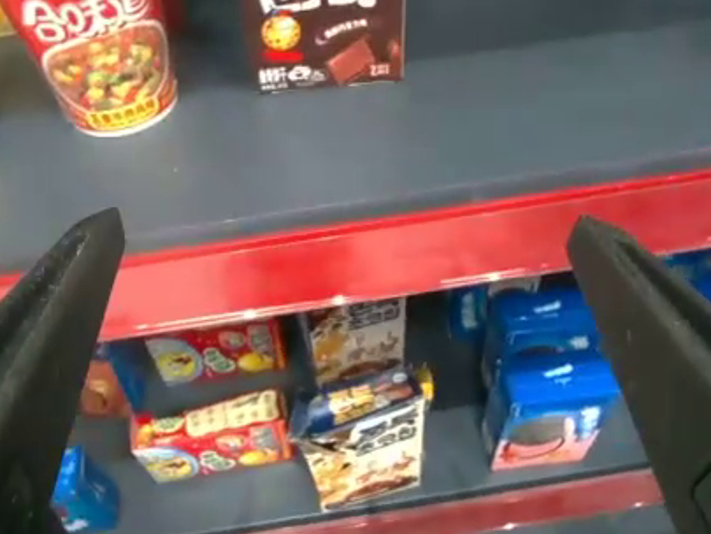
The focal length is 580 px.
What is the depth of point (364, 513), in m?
0.577
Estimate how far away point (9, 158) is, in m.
0.325
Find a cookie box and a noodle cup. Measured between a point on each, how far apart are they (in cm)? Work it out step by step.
Cookie box: at (318, 11), depth ≈ 31.2 cm
Noodle cup: at (95, 34), depth ≈ 28.1 cm
Difference across the image ≈ 11.3 cm
Depth difference = 31.2 − 28.1 = 3.1 cm
Straight-line distance = √(difference across the image² + depth difference²) = √(11.3² + 3.1²) = 11.7 cm
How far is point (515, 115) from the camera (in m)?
0.317
